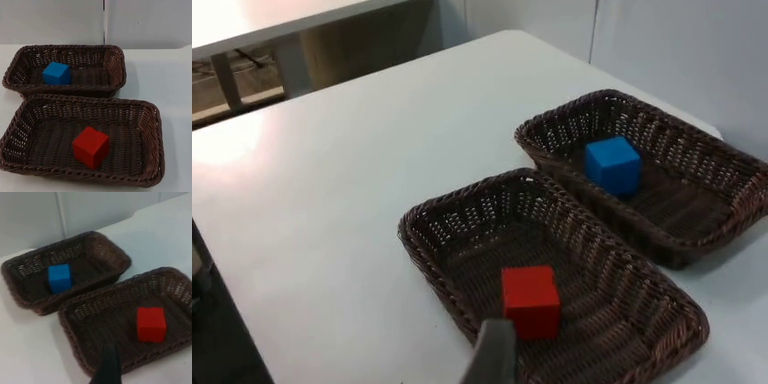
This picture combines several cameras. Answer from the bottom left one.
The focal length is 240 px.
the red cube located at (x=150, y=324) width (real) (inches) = 2.1
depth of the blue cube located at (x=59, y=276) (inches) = 22.3
